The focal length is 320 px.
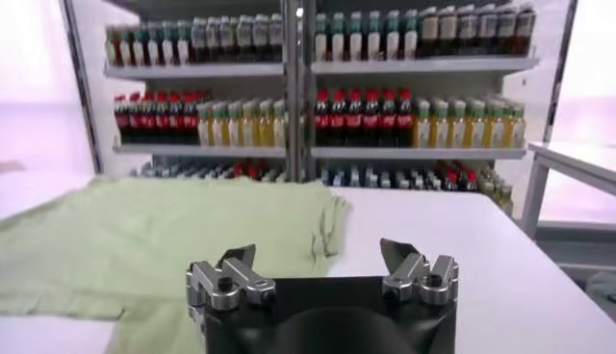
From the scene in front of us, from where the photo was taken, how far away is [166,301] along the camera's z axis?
0.287 meters

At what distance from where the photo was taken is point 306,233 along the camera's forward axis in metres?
0.390

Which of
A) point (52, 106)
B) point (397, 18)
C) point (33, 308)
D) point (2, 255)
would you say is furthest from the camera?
point (52, 106)

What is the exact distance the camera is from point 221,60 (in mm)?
953

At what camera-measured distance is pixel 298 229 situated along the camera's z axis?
1.295 feet

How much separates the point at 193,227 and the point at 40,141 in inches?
71.25

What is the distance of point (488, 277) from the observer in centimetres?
33.6

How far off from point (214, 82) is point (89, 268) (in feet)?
2.709

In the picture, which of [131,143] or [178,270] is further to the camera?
[131,143]

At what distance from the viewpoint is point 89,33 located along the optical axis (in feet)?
4.651

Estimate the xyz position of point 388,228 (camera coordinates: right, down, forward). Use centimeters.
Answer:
(9.7, 6.1, 40.6)

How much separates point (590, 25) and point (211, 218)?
176.6 cm

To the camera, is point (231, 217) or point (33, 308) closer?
point (33, 308)

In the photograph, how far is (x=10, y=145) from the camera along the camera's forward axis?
1.642 meters

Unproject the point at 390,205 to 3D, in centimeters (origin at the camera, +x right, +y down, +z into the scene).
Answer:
(11.2, 3.5, 45.4)

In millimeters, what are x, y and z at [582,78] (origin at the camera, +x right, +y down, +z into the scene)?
(1215, -458, 1418)

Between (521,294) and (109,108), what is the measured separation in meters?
1.713

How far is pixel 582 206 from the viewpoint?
1668 mm

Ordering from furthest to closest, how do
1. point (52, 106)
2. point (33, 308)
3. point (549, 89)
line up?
1. point (52, 106)
2. point (549, 89)
3. point (33, 308)

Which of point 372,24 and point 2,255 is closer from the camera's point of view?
point 2,255

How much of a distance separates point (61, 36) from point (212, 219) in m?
1.725

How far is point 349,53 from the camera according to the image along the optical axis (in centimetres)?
87.8

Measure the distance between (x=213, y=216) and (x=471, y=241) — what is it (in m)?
0.324
